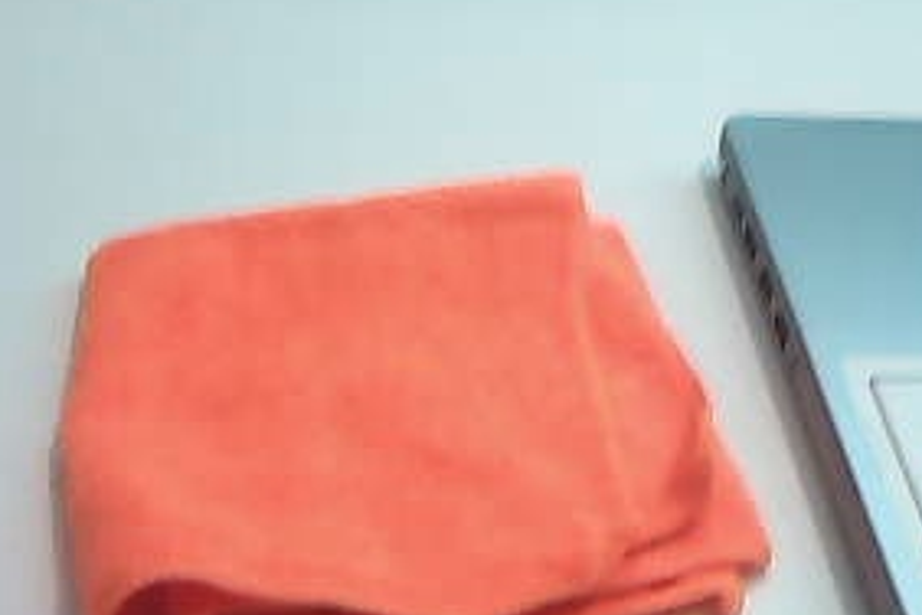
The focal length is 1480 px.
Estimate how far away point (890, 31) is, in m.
0.64
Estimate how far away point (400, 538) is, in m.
0.34
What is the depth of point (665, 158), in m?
0.53
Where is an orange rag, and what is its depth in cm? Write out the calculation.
Pixel: (400, 423)
Endpoints: (64, 473), (699, 390)
Size in pixels = √((699 − 64)² + (473 − 390)²) = 640 px
Physical size ≈ 15.8 cm
Depth = focal length × physical size ÷ size in pixels = 1480 × 15.8 ÷ 640 = 36.5 cm
